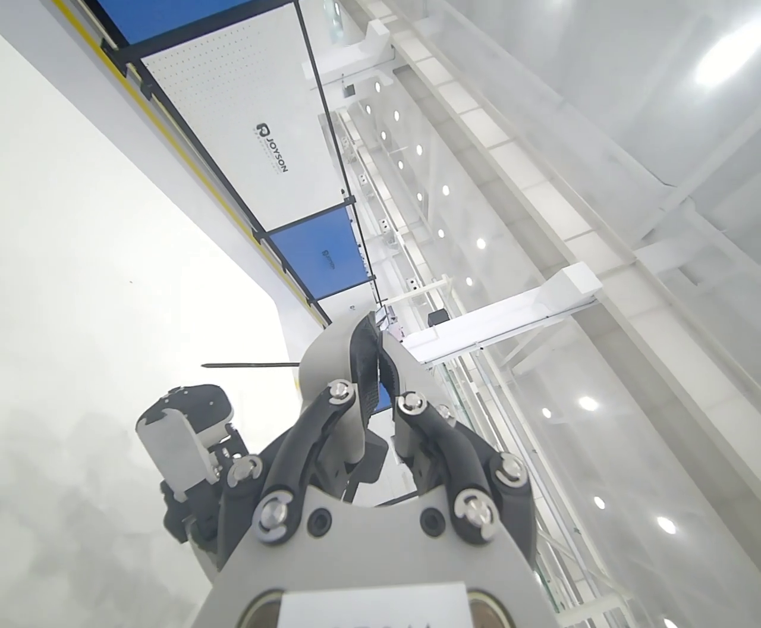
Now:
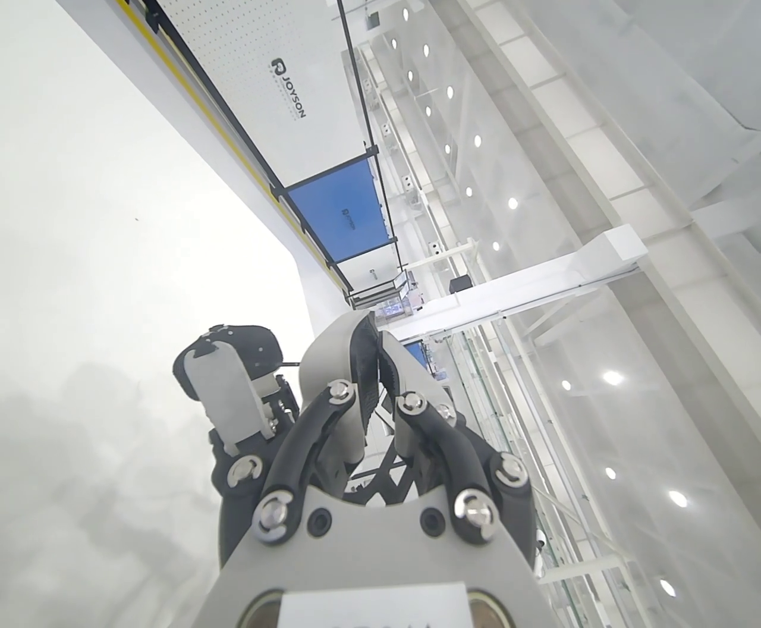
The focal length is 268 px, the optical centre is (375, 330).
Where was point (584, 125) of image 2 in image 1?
[536, 177]
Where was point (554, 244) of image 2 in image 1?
[521, 280]
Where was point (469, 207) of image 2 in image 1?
[442, 247]
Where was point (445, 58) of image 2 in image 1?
[413, 122]
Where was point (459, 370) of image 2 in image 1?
hidden
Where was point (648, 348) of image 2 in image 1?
[616, 373]
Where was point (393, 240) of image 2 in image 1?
[372, 278]
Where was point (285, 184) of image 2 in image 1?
[267, 228]
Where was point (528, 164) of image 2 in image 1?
[490, 210]
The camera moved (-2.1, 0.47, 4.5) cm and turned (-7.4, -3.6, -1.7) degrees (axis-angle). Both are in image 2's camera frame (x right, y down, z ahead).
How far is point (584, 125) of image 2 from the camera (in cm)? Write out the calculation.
Same point in image 1: (536, 177)
Lens distortion: small
Without the rotation = (536, 177) rotated by (7.4, 3.6, 1.7) degrees = (582, 125)
Shift in x = 582 - 584 = -2 px, too small to triangulate
Estimated depth ~ 272.4 cm
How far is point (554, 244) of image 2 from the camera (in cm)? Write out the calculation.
Same point in image 1: (521, 280)
Lens distortion: small
Without the rotation = (521, 280) rotated by (7.4, 3.6, 1.7) degrees = (551, 245)
Shift in x = 551 - 554 = -3 px, too small to triangulate
Estimated depth ~ 335.2 cm
